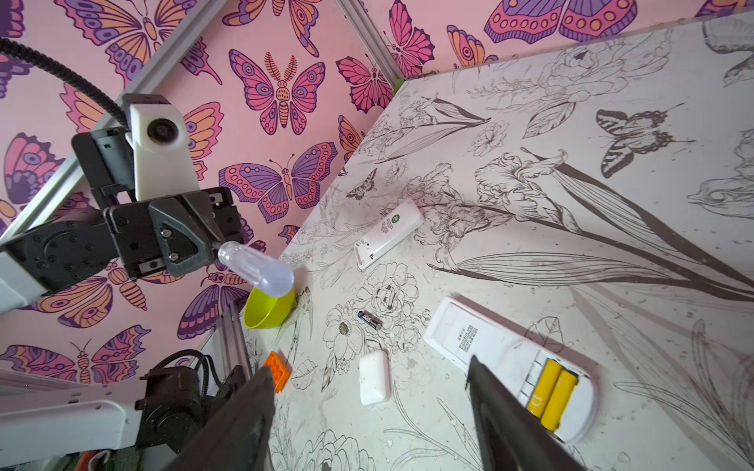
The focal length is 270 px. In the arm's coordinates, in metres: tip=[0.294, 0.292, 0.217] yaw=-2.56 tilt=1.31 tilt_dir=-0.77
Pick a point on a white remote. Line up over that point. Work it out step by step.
White remote: pixel (489, 347)
Where the gripper would land: (526, 446)
Error right in the picture ≈ -0.001 m
Error up in the picture ≈ 0.069 m
Picture right, in the arm's axes = (cos(yaw), sin(yaw)) = (cos(-2.56), sin(-2.56)) = (-0.836, -0.549)
Picture up, in the arm's axes = (-sin(yaw), cos(yaw)) = (0.549, -0.836)
Move = error right × picture right + error up × picture up = -0.001 × (-0.836, -0.549) + 0.069 × (0.549, -0.836) = (0.039, -0.057) m
Goal = tip + move = (0.294, 0.292) + (0.039, -0.057) = (0.333, 0.235) m
Distance to move = √(0.039² + (-0.057)²) = 0.069 m
Lined up to begin with (within 0.02 m)? 0.069 ≥ 0.02, so no
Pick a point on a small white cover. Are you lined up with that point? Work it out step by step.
Small white cover: pixel (374, 377)
Where the gripper would land: (526, 446)
Error right in the picture ≈ -0.139 m
Error up in the picture ≈ 0.070 m
Picture right, in the arm's axes = (cos(yaw), sin(yaw)) = (cos(-2.56), sin(-2.56)) = (-0.836, -0.549)
Picture up, in the arm's axes = (-sin(yaw), cos(yaw)) = (0.549, -0.836)
Move = error right × picture right + error up × picture up = -0.139 × (-0.836, -0.549) + 0.070 × (0.549, -0.836) = (0.155, 0.018) m
Goal = tip + move = (0.294, 0.292) + (0.155, 0.018) = (0.449, 0.310) m
Distance to move = √(0.155² + 0.018²) = 0.156 m
Lined up (within 0.02 m)? 0.156 ≥ 0.02, so no
